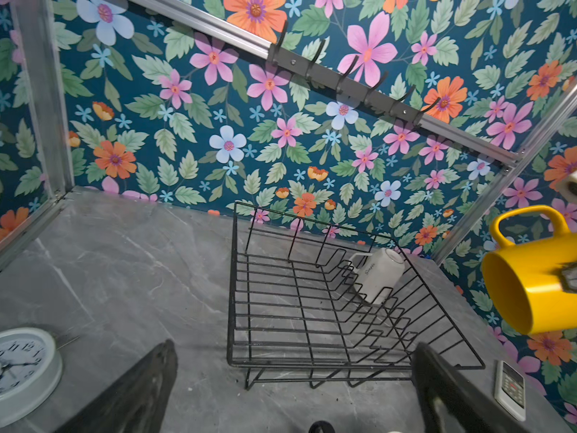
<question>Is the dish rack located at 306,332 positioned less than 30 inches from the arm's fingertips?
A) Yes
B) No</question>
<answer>A</answer>
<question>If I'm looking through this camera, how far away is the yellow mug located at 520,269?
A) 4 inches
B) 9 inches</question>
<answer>B</answer>
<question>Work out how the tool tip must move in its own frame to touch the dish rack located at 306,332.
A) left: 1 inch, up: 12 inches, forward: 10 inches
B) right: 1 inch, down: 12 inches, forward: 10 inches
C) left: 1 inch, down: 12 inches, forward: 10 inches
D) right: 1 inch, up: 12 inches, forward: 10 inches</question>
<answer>B</answer>
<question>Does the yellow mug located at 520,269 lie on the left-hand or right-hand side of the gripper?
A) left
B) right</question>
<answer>B</answer>
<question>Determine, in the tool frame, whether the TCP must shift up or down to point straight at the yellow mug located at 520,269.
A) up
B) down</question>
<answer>B</answer>
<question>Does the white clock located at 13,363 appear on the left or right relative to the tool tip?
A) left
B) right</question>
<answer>A</answer>
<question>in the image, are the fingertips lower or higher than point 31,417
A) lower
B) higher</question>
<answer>B</answer>
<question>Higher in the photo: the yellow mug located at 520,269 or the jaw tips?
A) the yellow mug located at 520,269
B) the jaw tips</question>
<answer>A</answer>
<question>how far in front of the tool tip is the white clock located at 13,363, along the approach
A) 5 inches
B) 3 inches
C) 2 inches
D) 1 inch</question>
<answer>A</answer>
